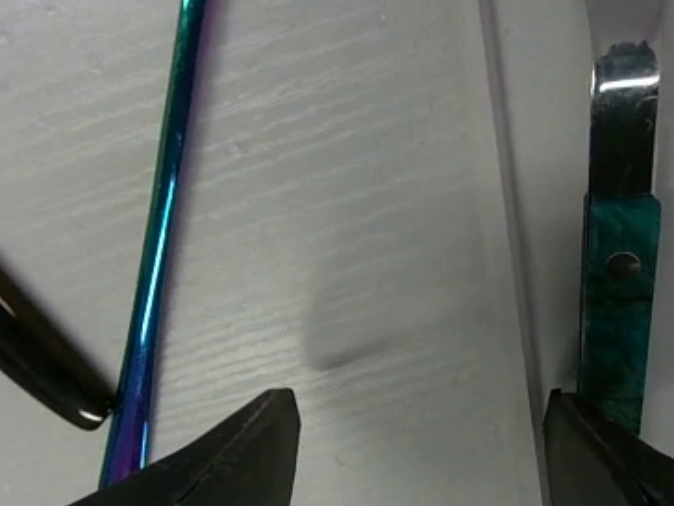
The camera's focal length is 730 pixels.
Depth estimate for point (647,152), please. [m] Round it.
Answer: 0.12 m.
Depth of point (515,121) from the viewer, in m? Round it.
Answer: 0.13 m.
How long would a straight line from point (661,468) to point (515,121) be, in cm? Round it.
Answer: 6 cm.
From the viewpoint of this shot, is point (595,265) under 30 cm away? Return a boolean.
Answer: True
